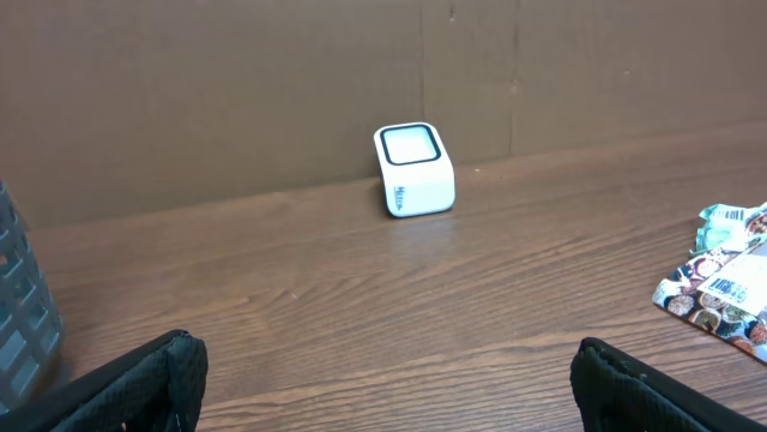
Operator: What is the separation between the fingertips and the green packet seen at <736, 223>?
Robot: 17.5 inches
